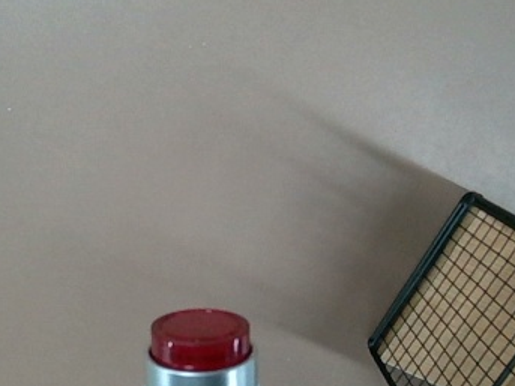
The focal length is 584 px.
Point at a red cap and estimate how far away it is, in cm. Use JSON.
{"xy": [200, 338], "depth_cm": 13.4}
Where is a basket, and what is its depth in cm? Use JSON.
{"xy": [508, 361], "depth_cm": 36.4}
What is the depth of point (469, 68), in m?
0.435
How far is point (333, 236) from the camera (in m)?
0.473
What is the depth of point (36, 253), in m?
0.458
